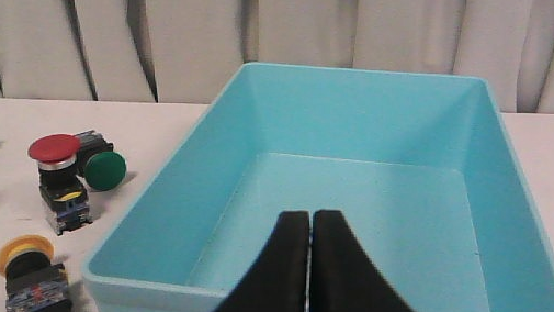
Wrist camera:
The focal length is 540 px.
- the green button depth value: 50.8 centimeters
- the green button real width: 3.6 centimeters
